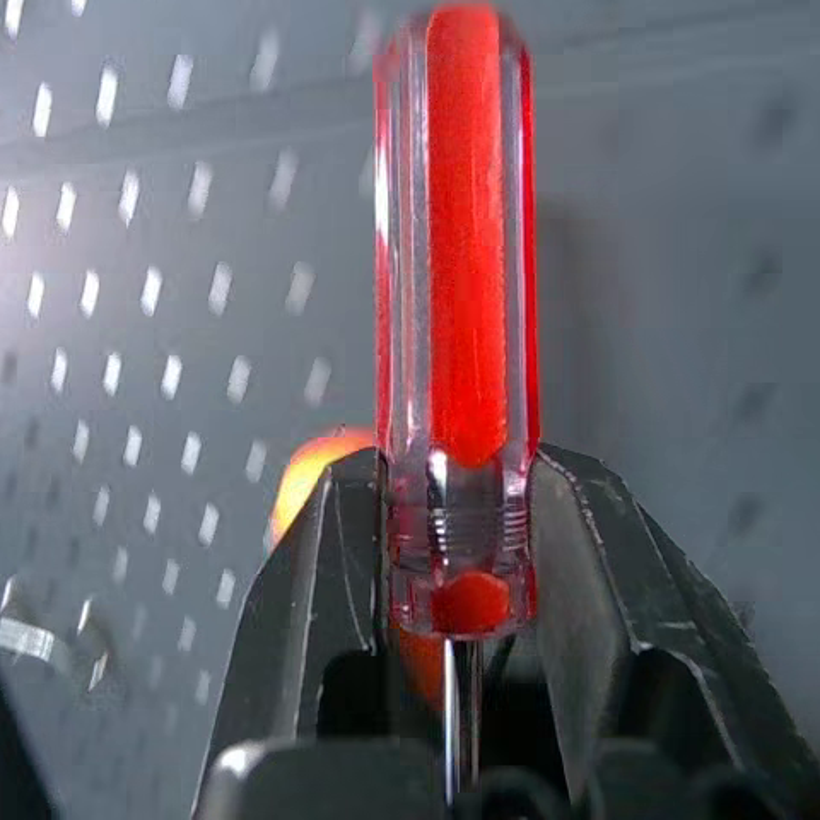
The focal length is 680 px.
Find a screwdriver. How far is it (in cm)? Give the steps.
Pixel: (458, 392)
Edges: (378, 403), (536, 402)
Size in the image = sqrt((536 - 378)^2 + (403 - 402)^2) = 158 px
Physical size ≈ 2.2 cm
Distance from the camera = focal length * physical size / size in the image = 680 * 2.2 / 158 = 9.5 cm
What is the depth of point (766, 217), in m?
0.120
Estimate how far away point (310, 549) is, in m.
0.073
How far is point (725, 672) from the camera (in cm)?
6.1
